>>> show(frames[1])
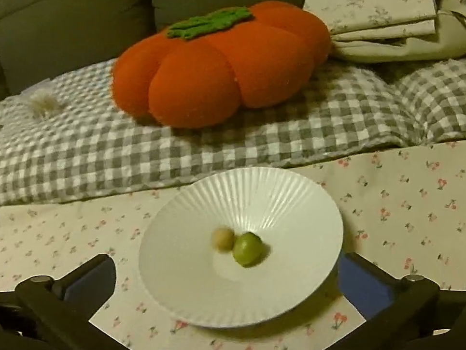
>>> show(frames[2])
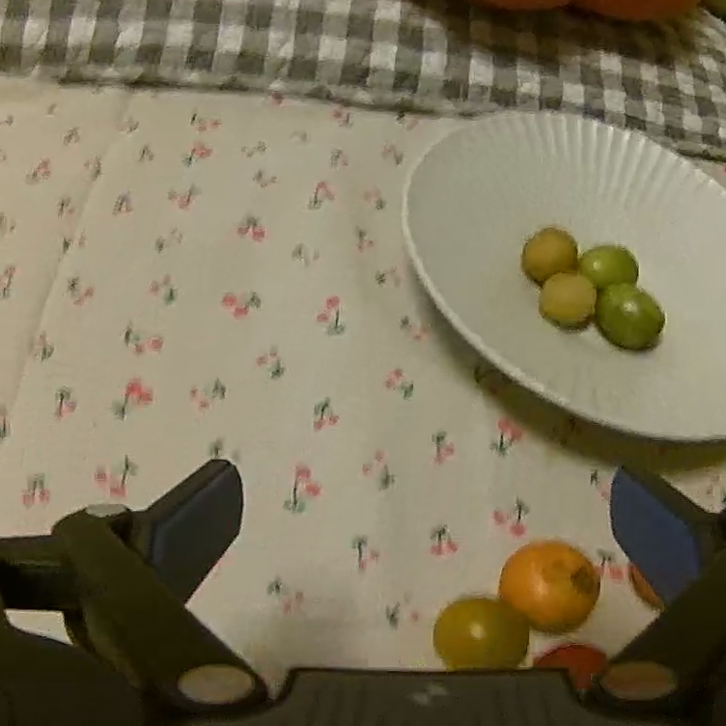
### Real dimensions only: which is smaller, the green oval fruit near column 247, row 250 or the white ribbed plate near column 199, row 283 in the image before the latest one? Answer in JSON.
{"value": "green oval fruit"}

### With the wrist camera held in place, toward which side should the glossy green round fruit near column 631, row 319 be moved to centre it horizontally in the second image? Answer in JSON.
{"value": "left"}

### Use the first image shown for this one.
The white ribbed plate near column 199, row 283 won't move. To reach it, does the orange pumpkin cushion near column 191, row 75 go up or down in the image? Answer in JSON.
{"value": "down"}

